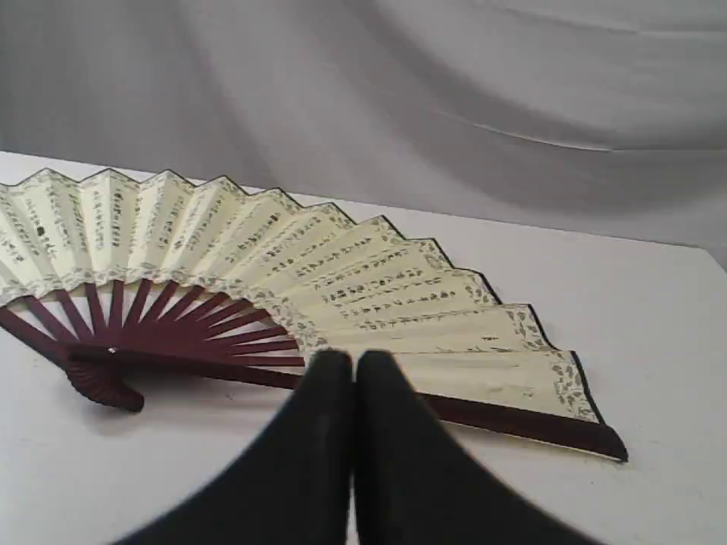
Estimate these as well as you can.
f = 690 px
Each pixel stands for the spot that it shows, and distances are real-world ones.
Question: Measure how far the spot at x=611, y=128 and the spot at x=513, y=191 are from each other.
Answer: 23 centimetres.

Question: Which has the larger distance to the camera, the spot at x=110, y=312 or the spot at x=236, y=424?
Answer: The spot at x=110, y=312.

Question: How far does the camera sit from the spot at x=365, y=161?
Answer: 144 centimetres.

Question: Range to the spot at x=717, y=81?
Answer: 134 centimetres.

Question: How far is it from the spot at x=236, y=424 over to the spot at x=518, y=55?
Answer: 113 centimetres.

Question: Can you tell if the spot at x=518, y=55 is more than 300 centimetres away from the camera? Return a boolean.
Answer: False

